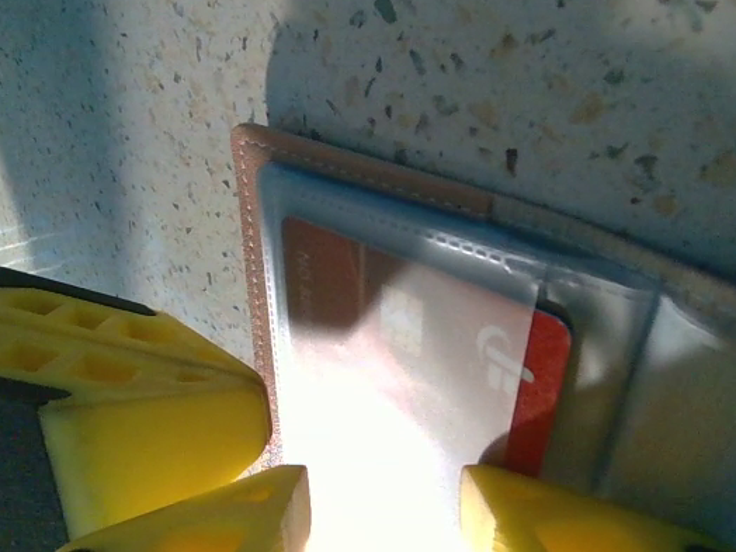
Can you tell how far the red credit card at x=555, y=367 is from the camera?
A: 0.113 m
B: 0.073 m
B

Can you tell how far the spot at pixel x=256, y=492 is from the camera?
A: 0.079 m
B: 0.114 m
A

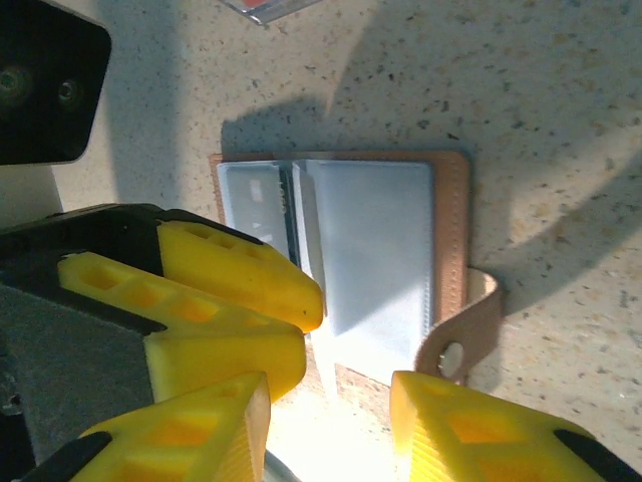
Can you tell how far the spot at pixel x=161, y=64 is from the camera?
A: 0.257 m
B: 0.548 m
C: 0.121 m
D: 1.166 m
A

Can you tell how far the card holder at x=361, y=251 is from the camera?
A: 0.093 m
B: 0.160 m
B

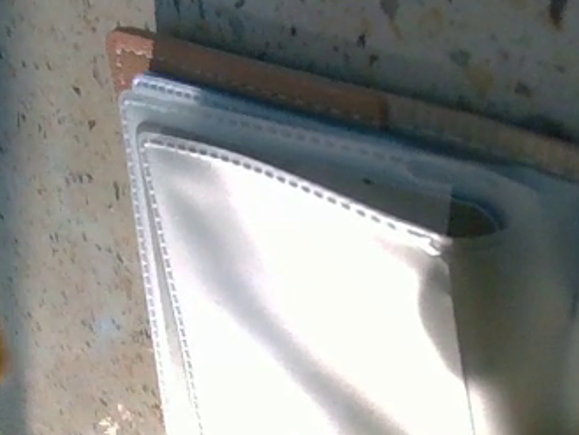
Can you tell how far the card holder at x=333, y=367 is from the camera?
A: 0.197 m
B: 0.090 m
B

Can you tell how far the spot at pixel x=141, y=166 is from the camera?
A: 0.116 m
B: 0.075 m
A

